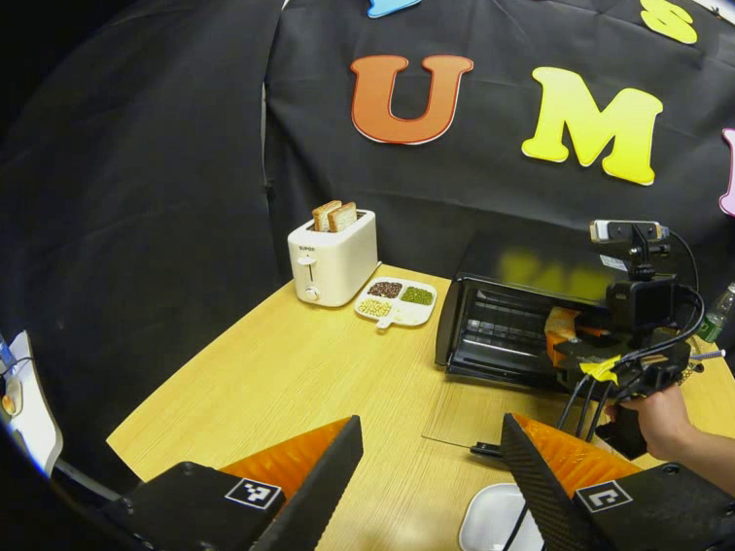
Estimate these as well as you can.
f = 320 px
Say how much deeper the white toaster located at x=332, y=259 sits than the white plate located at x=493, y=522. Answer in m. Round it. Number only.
0.33

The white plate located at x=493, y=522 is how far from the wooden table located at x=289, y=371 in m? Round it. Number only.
0.37

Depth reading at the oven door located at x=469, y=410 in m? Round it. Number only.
0.37

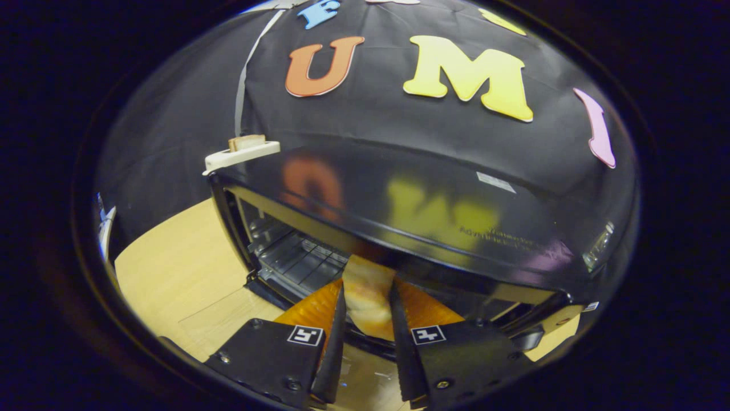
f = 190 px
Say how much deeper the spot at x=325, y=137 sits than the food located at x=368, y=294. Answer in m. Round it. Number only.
0.39

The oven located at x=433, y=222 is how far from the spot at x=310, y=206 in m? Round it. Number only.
0.07

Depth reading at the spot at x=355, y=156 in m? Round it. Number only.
0.22

